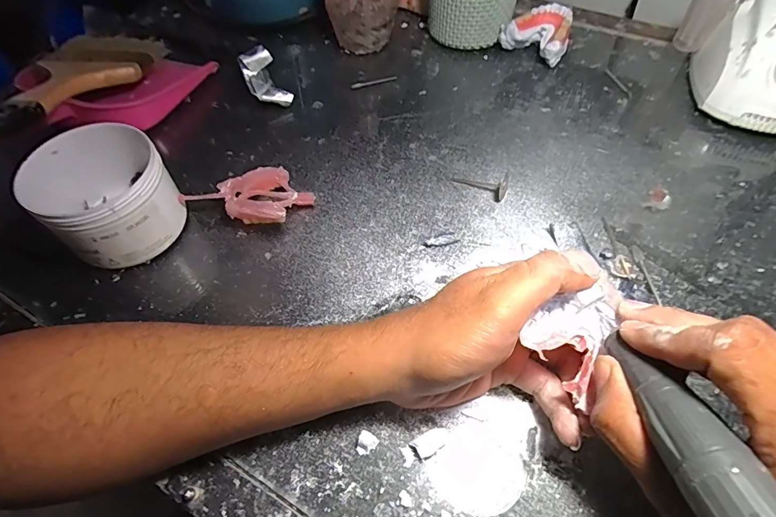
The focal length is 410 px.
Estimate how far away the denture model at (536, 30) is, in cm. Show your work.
Edges: (503, 26), (566, 51)
Physical span ~ 7.0 cm
Span in the image = sqrt((566 - 503)**2 + (51 - 26)**2) = 68 px
Depth = focal length * physical span / span in the image = 410 * 7.0 / 68 = 42.2 cm
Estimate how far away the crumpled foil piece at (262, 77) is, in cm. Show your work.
Edges: (254, 47), (288, 107)
Physical span ~ 6.7 cm
Span in the image = sqrt((288 - 254)**2 + (107 - 47)**2) = 69 px
Depth = focal length * physical span / span in the image = 410 * 6.7 / 69 = 39.8 cm
